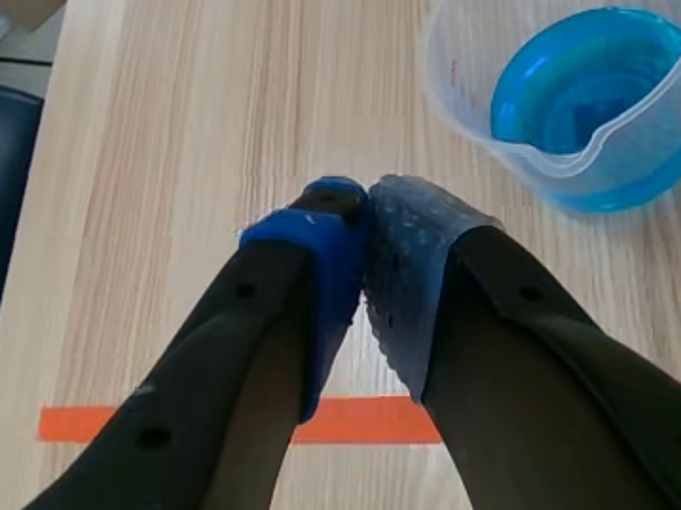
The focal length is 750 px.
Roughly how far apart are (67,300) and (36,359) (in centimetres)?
4.0

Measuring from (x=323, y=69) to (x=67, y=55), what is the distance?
0.248 m

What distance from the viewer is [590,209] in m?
0.290

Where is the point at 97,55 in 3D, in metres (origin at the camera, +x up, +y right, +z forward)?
(0.146, -0.178, 0.530)

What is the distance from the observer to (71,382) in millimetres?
429

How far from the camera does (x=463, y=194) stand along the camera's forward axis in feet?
1.110

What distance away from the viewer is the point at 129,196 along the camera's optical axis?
0.457 meters

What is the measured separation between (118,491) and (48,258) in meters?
0.451

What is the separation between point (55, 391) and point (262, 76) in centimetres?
22.2

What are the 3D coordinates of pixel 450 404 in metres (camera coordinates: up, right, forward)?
(-0.020, 0.015, 0.105)

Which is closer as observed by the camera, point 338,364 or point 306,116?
point 338,364

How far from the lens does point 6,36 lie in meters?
2.104

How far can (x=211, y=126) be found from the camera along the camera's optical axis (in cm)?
44.0

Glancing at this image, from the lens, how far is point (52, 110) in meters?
0.536

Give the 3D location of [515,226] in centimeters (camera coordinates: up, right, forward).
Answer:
(1.2, 7.3, 32.1)

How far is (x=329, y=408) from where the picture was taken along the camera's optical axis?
335 mm

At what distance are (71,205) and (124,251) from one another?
0.238ft

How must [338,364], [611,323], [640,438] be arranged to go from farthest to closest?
[338,364], [611,323], [640,438]

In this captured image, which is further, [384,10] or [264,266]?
[384,10]

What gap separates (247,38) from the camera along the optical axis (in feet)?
1.478

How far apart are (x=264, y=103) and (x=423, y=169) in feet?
0.387

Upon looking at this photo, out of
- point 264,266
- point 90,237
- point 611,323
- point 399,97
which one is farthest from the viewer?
point 90,237

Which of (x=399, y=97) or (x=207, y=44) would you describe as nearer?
(x=399, y=97)
